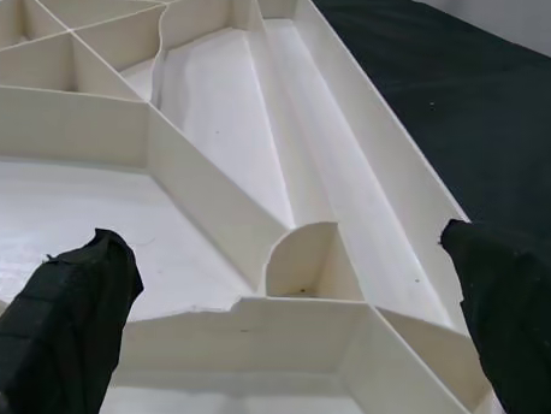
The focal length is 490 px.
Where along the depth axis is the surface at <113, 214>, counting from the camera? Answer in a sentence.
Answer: Along the camera's viewing axis, the surface at <113, 214> is 193 mm out.
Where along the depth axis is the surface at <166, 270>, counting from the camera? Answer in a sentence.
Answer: Along the camera's viewing axis, the surface at <166, 270> is 174 mm out.
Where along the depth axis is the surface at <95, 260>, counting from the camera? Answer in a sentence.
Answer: Along the camera's viewing axis, the surface at <95, 260> is 80 mm out.
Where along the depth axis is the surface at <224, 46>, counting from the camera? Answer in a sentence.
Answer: Along the camera's viewing axis, the surface at <224, 46> is 368 mm out.
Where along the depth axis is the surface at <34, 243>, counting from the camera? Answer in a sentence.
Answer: Along the camera's viewing axis, the surface at <34, 243> is 173 mm out.
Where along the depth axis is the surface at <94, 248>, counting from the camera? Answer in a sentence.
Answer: Along the camera's viewing axis, the surface at <94, 248> is 86 mm out.
